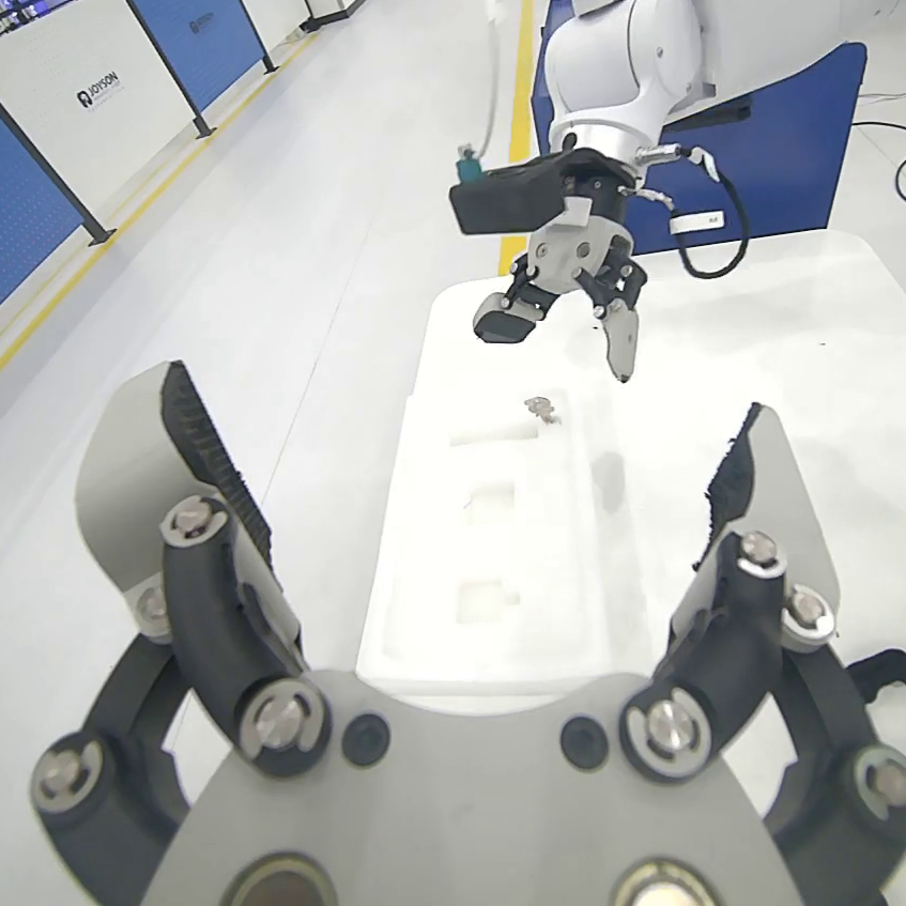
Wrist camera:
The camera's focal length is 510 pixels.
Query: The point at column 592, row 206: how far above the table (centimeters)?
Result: Its height is 27.1 cm.
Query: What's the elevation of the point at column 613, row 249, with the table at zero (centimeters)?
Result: It's 24.8 cm up.
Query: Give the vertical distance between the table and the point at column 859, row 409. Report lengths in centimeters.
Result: It's 0.0 cm up.
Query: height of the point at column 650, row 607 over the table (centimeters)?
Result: Its height is 0.0 cm.
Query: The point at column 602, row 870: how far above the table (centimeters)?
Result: It's 39.1 cm up.
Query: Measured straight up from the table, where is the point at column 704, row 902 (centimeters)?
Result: It's 38.9 cm up.
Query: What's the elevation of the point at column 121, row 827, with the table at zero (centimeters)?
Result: It's 39.4 cm up.
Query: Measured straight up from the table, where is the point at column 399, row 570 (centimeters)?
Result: It's 4.1 cm up.
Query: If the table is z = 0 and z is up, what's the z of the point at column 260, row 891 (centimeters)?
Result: Its height is 39.9 cm.
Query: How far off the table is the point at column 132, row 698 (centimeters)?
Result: Its height is 38.7 cm.
